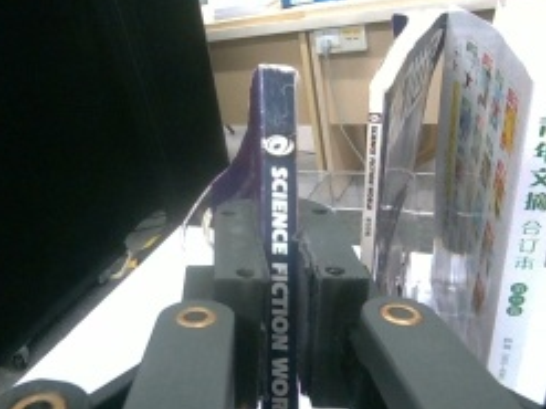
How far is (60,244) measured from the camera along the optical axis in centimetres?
145.6

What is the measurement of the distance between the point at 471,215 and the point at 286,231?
0.805 feet

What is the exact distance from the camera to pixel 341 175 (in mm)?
2014

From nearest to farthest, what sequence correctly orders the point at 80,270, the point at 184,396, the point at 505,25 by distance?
the point at 184,396
the point at 505,25
the point at 80,270

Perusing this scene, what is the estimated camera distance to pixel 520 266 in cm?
23.4

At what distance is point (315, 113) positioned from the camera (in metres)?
1.813

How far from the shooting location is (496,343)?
26.0 cm

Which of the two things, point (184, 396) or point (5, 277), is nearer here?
point (184, 396)

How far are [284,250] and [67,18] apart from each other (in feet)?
4.919

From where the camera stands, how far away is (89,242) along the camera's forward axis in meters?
1.564

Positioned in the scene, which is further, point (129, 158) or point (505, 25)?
point (129, 158)

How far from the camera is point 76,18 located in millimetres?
1375

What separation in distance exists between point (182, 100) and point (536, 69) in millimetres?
1422

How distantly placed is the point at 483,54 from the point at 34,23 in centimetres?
130.8

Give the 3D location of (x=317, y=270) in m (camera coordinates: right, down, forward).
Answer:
(0.007, 0.011, 0.082)

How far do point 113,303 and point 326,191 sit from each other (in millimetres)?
1495

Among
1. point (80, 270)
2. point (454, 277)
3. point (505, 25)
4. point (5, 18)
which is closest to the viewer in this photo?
point (505, 25)

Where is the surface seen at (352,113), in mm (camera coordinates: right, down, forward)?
(280, -325, 1764)

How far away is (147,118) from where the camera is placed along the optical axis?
1.570 m

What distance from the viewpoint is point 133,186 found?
1.716 m

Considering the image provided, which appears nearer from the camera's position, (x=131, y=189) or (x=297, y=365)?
(x=297, y=365)

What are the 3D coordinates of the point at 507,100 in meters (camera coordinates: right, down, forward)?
(0.110, -0.049, 0.239)

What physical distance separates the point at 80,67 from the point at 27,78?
0.192m
